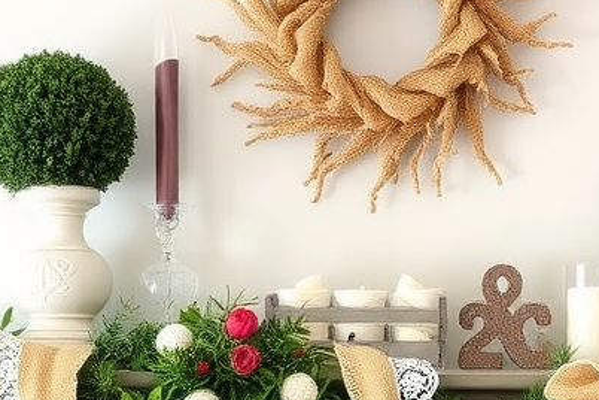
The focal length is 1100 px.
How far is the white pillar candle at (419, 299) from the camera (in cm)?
175.1
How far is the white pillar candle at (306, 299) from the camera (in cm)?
174.4
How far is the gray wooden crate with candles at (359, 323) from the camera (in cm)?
173.6
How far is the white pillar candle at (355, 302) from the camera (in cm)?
172.7
